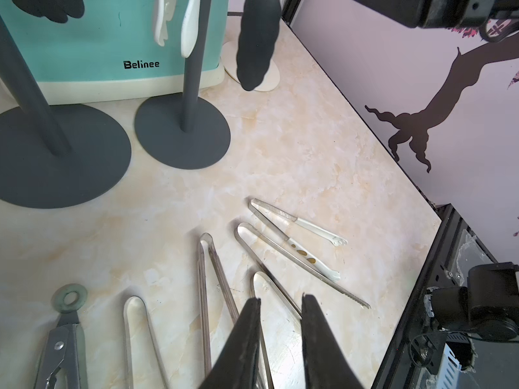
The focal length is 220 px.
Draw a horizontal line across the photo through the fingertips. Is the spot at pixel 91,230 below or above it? above
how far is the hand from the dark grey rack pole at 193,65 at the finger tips approximately 25.7 cm
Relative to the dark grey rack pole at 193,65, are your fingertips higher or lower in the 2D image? lower
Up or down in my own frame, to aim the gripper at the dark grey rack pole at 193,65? up
